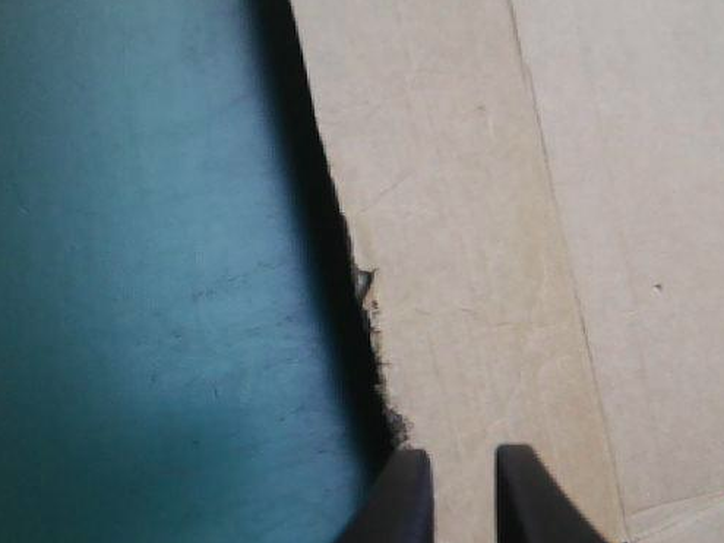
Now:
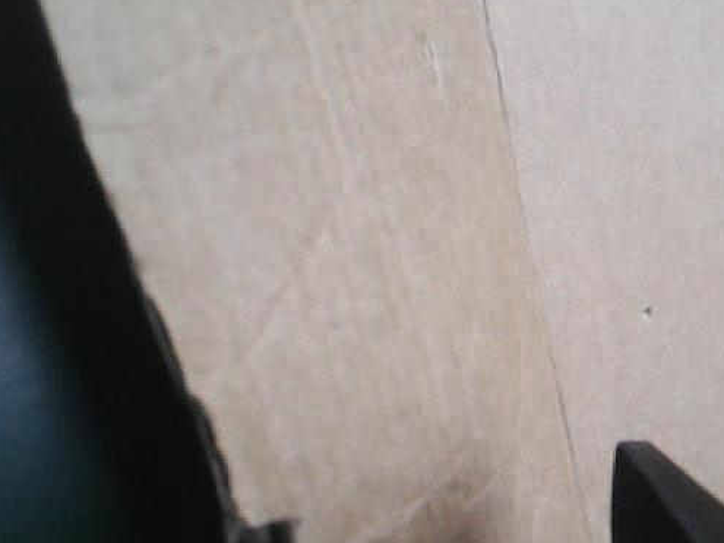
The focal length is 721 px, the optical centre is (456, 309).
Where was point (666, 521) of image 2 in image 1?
on the gripper
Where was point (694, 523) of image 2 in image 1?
on the gripper
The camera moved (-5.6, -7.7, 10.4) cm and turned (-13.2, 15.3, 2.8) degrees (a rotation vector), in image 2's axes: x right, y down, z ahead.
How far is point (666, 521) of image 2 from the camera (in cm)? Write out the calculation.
Same point in image 1: it moves with the camera, so can't triangulate
Depth ≈ 9.2 cm
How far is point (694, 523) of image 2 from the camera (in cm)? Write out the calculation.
Same point in image 1: it moves with the camera, so can't triangulate
Depth ≈ 8.9 cm
